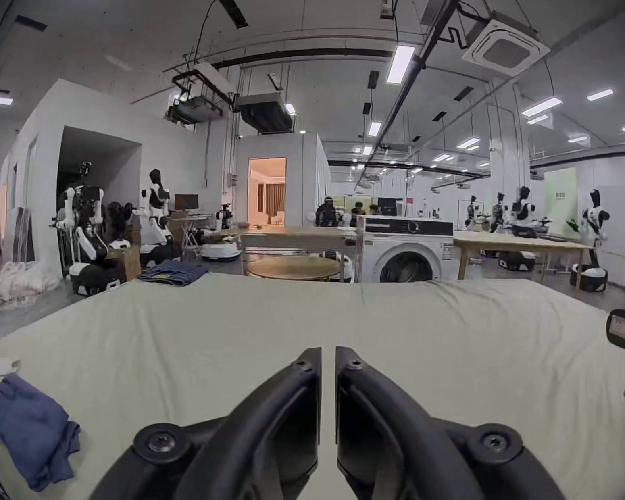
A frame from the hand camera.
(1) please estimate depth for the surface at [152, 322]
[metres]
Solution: Close to 0.52 meters.
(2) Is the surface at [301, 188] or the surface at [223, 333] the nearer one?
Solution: It looks like the surface at [223, 333] is nearer.
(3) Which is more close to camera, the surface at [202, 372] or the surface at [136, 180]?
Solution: Pretty sure it's the surface at [202, 372].
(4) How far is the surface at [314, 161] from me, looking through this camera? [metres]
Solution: 6.15 meters or so.
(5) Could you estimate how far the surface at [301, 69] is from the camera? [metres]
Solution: Estimated at 5.40 meters.
